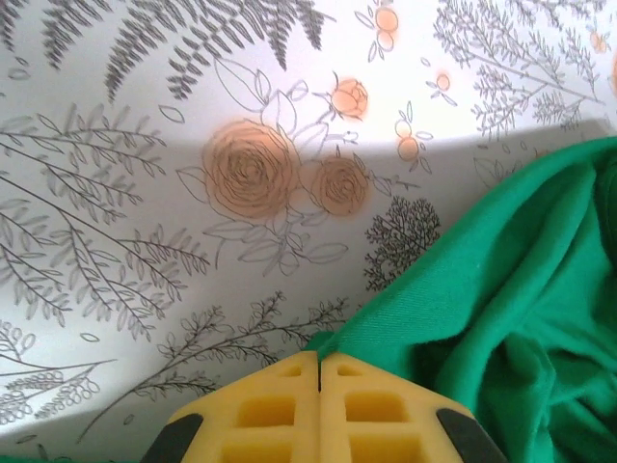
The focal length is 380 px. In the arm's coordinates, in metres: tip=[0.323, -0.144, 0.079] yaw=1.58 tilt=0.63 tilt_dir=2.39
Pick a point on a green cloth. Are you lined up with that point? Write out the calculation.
Green cloth: pixel (499, 322)
Where the gripper would land if lowered vertically: (245, 316)
Offset right in the image ≈ 0.100 m
Offset up in the image ≈ -0.006 m
Image right, in the arm's axes = (cos(yaw), sin(yaw)) = (cos(1.58), sin(1.58)) = (-0.009, 1.000)
Image up, in the arm's axes = (-sin(yaw), cos(yaw)) = (-1.000, -0.009)
Move = offset right · image right + offset up · image up = 0.100 · (-0.009, 1.000) + (-0.006) · (-1.000, -0.009) = (0.005, 0.100) m
Goal = tip + move = (0.323, -0.144) + (0.005, 0.100) = (0.328, -0.044) m
Distance to move = √(0.005² + 0.100²) = 0.100 m
Lined up (within 0.02 m)? 0.100 ≥ 0.02, so no
